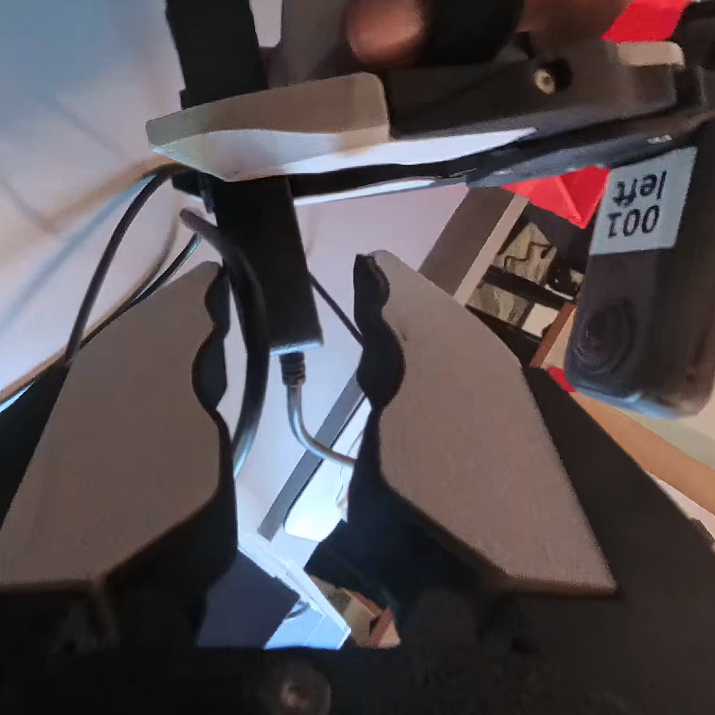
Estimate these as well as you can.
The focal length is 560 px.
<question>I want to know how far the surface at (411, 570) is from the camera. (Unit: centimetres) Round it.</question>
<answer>7 centimetres.</answer>
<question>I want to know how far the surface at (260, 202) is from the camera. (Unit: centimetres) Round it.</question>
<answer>14 centimetres.</answer>
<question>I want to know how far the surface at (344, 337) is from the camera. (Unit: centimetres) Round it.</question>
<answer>47 centimetres.</answer>
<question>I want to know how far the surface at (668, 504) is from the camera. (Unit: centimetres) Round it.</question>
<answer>8 centimetres.</answer>
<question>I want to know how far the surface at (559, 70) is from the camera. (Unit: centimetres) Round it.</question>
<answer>13 centimetres.</answer>
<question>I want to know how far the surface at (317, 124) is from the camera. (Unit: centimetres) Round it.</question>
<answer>12 centimetres.</answer>
